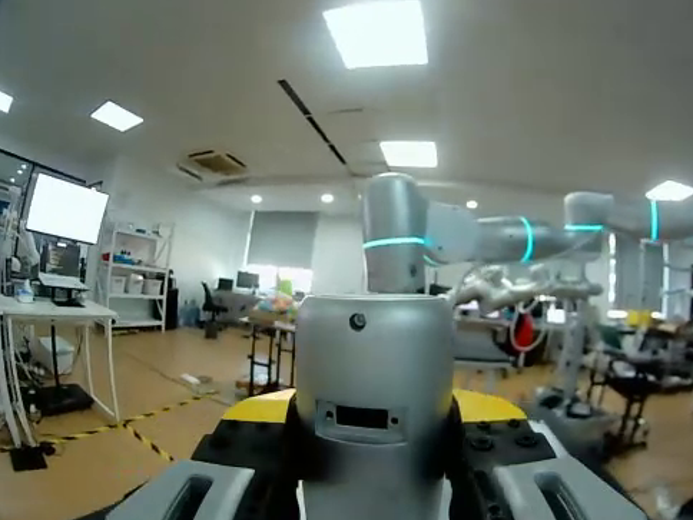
The distance between the lens and the surface at <291, 132> is 306 cm.
The distance between the lens and the surface at <483, 341> is 199 cm.
For the surface at <169, 208> versus the surface at <370, 168>, closer to the camera is the surface at <370, 168>.
